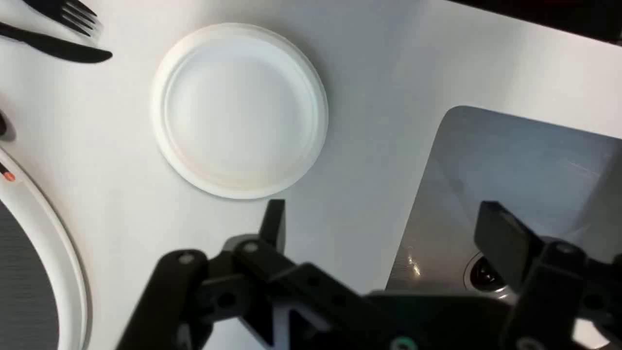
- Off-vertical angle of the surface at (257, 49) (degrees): 63°
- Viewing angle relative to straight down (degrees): 19°
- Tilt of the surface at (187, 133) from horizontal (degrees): 9°
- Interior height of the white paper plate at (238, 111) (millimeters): 11 mm
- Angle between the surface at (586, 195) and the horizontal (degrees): 5°
